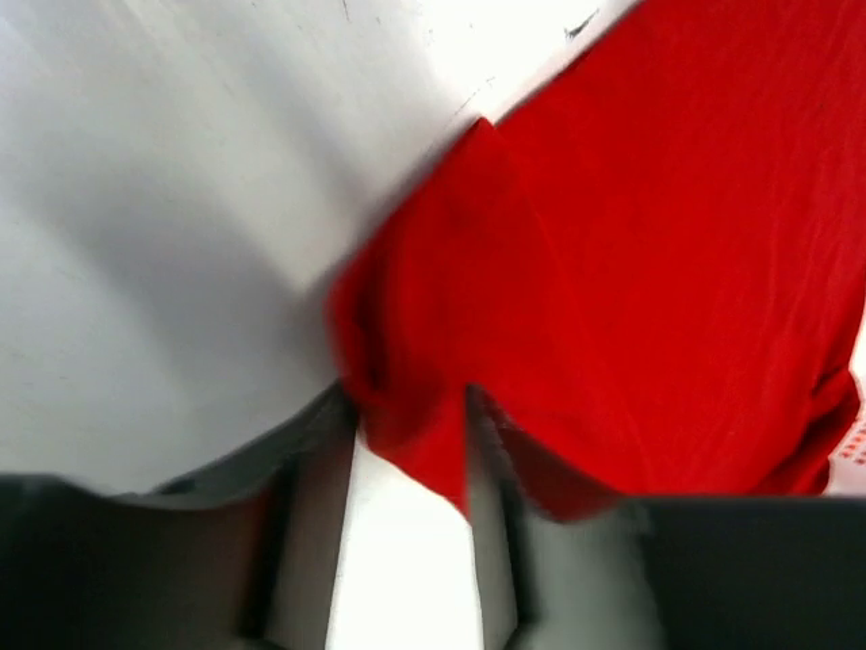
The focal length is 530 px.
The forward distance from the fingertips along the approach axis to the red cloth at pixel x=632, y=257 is 3.3 inches.
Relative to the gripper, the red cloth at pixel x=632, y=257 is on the right.
